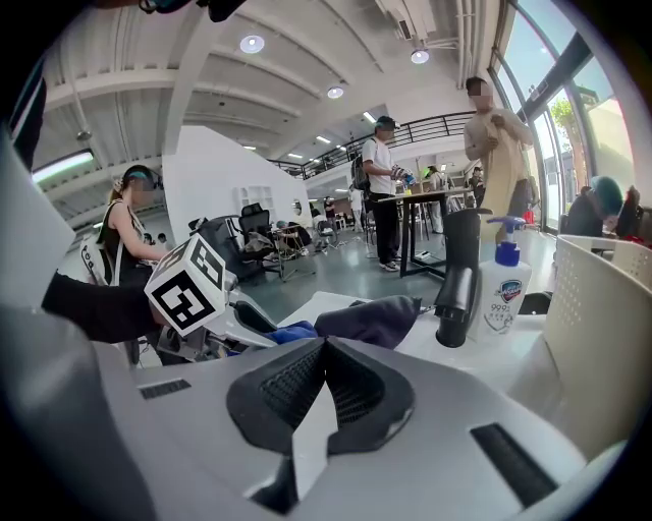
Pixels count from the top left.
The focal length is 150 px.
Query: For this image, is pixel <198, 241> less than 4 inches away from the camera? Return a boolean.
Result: False
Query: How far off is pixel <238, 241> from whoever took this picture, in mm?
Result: 2167
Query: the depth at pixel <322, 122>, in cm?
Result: 515.0
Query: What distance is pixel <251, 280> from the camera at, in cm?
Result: 226.0
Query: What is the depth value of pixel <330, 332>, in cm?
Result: 24.0
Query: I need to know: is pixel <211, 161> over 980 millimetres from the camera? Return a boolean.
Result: True
